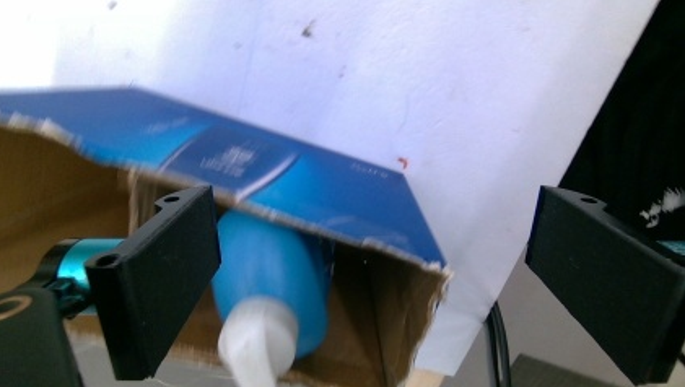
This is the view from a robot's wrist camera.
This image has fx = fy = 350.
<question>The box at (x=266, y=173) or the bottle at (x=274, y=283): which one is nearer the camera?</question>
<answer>The bottle.</answer>
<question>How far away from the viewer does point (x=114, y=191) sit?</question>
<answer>Looks like 31.1 centimeters.</answer>
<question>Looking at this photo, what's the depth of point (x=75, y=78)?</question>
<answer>Roughly 29.5 centimeters.</answer>
